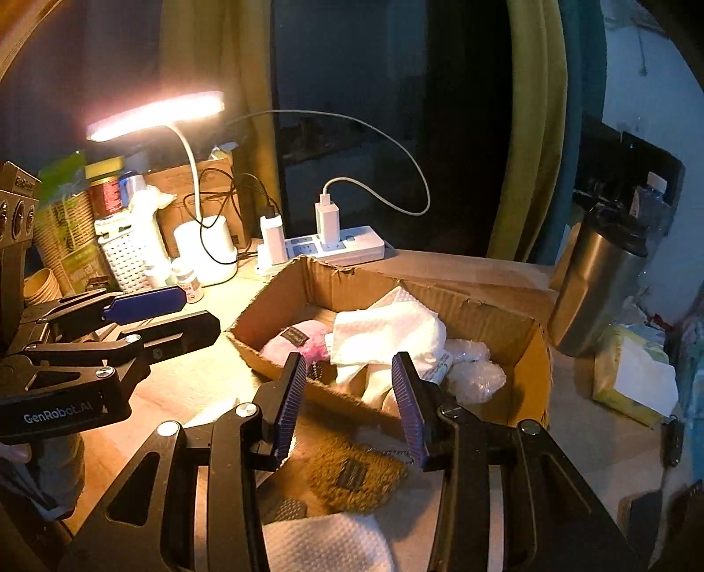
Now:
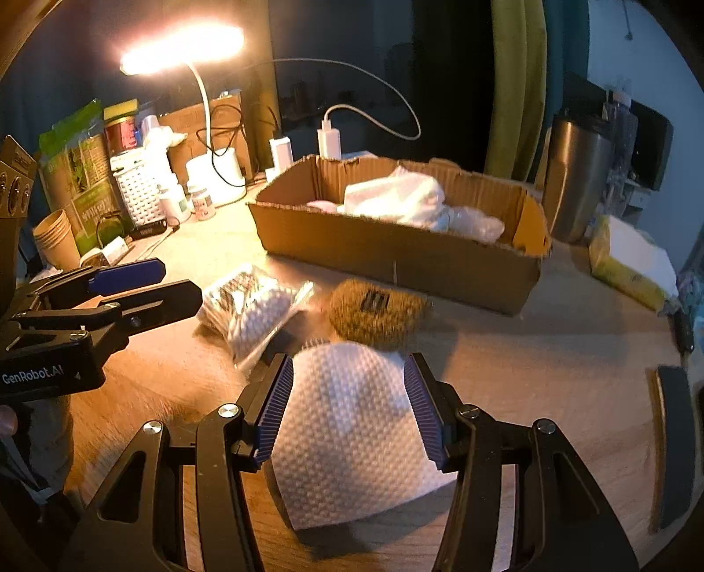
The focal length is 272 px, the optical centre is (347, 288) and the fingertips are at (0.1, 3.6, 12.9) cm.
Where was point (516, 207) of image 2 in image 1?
[524, 339]
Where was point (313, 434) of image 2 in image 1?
out of view
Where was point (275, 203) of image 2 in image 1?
[256, 336]
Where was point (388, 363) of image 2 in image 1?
[359, 527]
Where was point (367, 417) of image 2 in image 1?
[335, 571]
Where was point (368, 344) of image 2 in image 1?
[342, 511]
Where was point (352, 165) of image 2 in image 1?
[347, 274]
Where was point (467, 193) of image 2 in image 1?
[473, 325]
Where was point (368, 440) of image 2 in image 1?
out of view
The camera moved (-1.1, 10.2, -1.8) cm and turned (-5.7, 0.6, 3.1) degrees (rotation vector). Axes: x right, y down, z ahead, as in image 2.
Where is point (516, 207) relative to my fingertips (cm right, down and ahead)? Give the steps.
Match in image 1: (524, 339)
Lens distortion: too large to triangulate
Depth ~ 23.7 cm
Right of the camera ~ 17.8 cm
Down from the camera ~ -8.5 cm
Offset = (right, down, depth) - fingertips = (17.8, -8.5, 23.7) - (0.1, 3.6, 12.9) = (17.7, -12.1, 10.8) cm
Would the fingertips close on that exact spot? no
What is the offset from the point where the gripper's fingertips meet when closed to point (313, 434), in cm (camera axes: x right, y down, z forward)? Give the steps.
Match in image 1: out of view, so can't triangulate
Depth ~ 12.1 cm
Right of the camera ~ -1.7 cm
Down from the camera ~ 7.3 cm
Offset = (right, down, depth) - fingertips = (-1.7, 7.3, 12.1) - (0.1, 3.6, 12.9) = (-1.8, 3.7, -0.8) cm
Would the fingertips close on that exact spot? no
